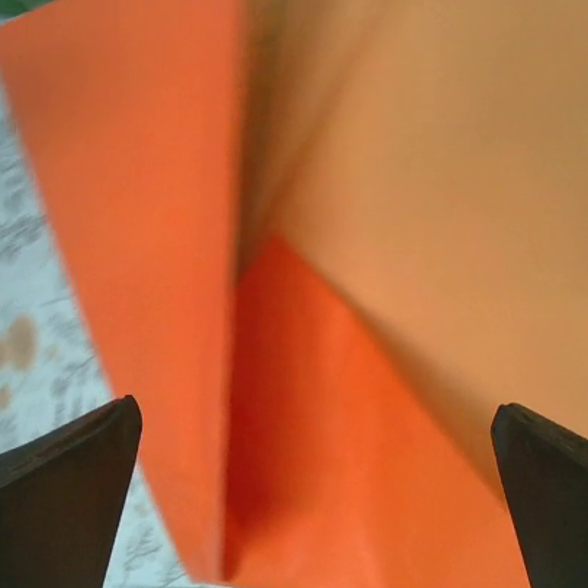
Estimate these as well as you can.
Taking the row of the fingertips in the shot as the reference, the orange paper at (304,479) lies below it.
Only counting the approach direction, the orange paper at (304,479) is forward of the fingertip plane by 56mm.
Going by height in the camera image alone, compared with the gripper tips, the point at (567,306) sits higher.
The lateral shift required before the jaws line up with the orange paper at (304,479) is 7mm to the left.
